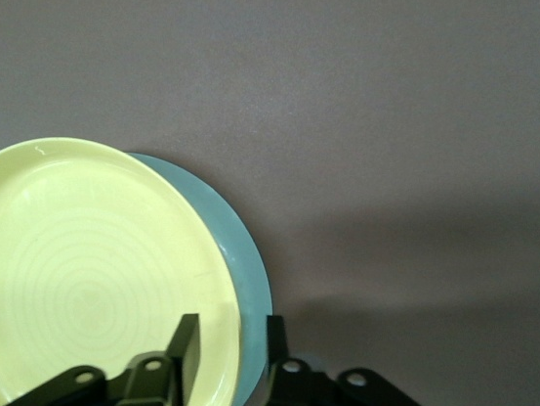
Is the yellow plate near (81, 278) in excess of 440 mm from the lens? No.
